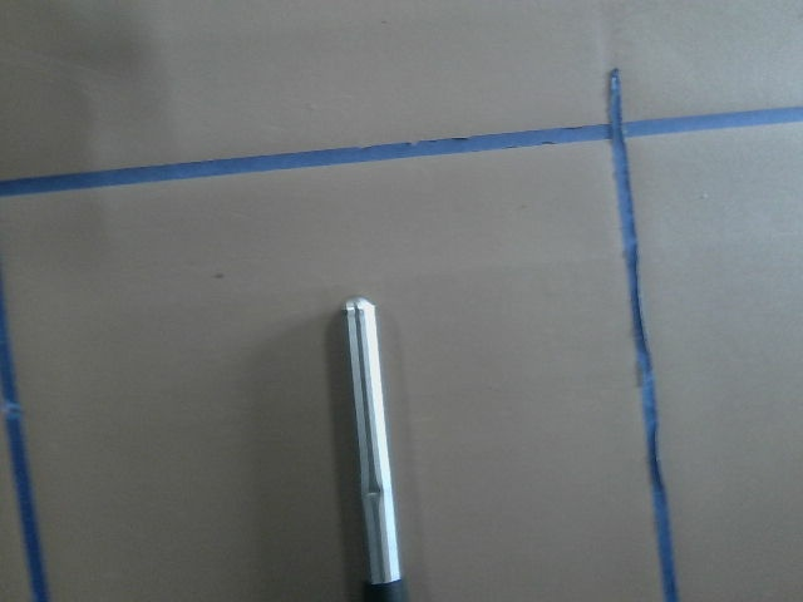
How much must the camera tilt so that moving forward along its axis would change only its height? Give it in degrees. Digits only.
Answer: 3
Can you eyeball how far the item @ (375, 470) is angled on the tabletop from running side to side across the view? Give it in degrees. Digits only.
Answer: 84
